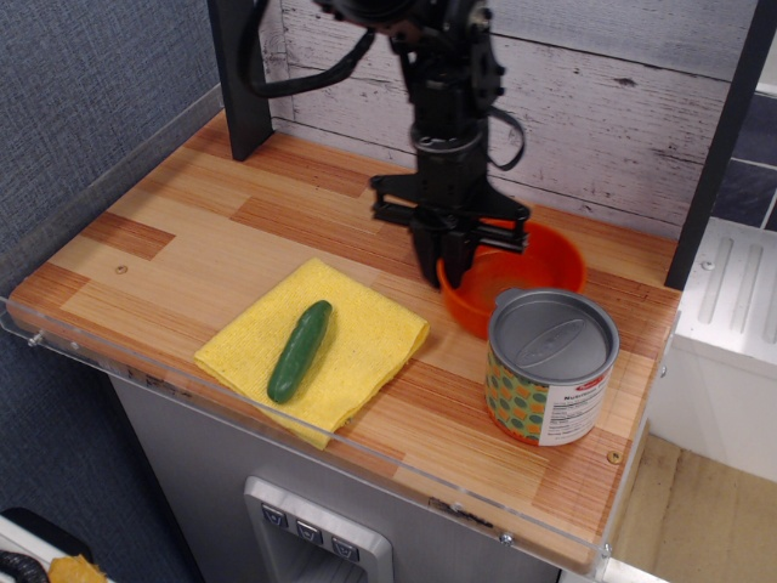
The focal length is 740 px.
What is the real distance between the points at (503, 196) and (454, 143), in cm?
5.5
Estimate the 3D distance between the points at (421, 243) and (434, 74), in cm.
11.0
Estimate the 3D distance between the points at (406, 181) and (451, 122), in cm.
7.0
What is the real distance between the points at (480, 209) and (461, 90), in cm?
7.7
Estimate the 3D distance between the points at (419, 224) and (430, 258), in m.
0.029
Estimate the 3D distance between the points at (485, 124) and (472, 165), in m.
0.026
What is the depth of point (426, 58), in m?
0.414
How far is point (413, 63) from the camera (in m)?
0.405
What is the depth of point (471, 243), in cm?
45.1
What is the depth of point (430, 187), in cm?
43.4
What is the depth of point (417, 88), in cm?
39.3
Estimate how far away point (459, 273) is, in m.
0.467
